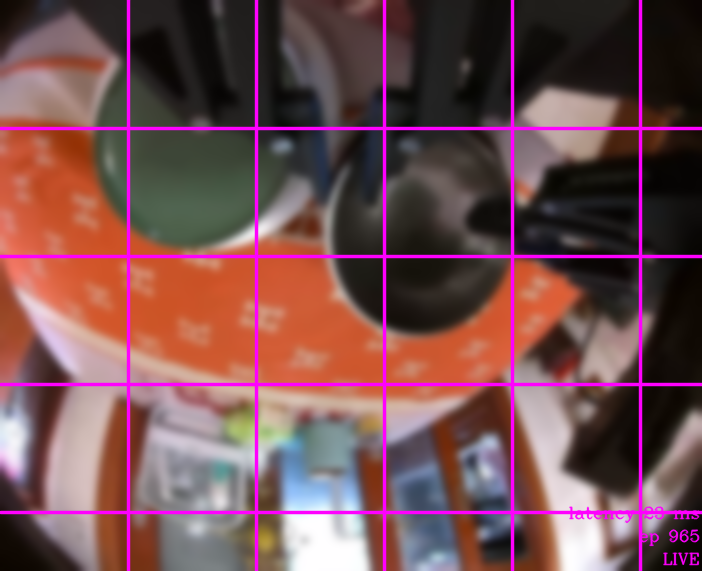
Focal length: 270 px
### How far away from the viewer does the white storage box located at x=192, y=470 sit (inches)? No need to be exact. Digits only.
16

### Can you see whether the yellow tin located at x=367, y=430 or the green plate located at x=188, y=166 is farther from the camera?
yellow tin

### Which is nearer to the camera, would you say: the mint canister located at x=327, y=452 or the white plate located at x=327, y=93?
white plate

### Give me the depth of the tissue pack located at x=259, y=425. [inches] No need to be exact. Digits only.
17

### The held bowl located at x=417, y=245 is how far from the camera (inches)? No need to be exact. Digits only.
6

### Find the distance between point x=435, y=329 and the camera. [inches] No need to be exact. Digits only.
6

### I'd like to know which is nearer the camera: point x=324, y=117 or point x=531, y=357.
point x=324, y=117

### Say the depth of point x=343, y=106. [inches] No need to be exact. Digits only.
7

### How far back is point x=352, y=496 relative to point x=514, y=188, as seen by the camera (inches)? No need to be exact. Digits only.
14

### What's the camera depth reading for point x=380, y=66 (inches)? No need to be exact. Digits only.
6

